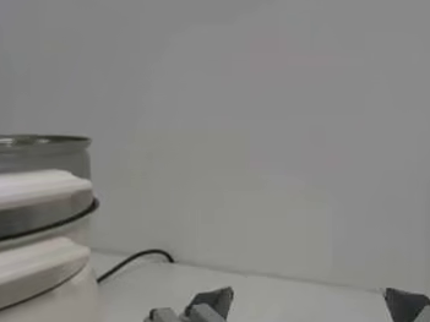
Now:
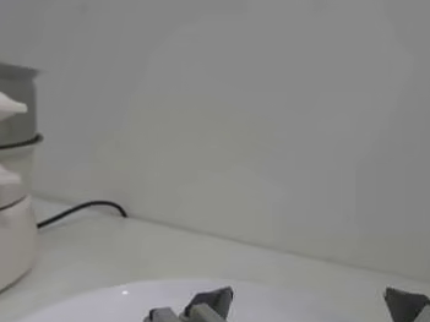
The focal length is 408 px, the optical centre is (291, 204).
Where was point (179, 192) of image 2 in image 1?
[224, 234]
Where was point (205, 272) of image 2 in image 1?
[262, 316]
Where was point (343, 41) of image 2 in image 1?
[376, 72]
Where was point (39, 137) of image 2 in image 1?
[96, 203]
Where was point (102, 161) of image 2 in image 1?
[146, 209]
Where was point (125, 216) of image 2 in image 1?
[172, 261]
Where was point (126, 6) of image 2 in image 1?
[158, 60]
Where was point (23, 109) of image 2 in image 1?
[89, 185]
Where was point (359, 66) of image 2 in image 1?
[395, 95]
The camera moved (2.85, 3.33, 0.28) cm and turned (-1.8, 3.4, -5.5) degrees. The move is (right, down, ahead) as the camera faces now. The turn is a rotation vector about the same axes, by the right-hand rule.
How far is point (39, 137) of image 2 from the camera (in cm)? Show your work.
Same point in image 1: (96, 203)
Lens distortion: small
Without the rotation = (96, 203) rotated by (1.8, -3.4, 5.5) degrees = (67, 169)
Parallax in y = 169 − 137 = 32 px
Pixels from centre = 169 − 204 = -35 px
Depth = (focal length × move down − pixels from centre × move ahead) ÷ parallax = (408 × 3.33 − (-35) × 0.28) ÷ 32 = (1358.64 − (-9.8)) ÷ 32 = 1368.44 ÷ 32 = 42.8 cm
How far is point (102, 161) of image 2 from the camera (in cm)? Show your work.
Same point in image 1: (146, 209)
Lens distortion: small
Without the rotation = (146, 209) rotated by (1.8, -3.4, 5.5) degrees = (119, 181)
Parallax in y = 181 − 161 = 20 px
Pixels from centre = 181 − 204 = -23 px
Depth = (focal length × move down − pixels from centre × move ahead) ÷ parallax = (408 × 3.33 − (-23) × 0.28) ÷ 20 = (1358.64 − (-6.44)) ÷ 20 = 1365.08 ÷ 20 = 68.3 cm
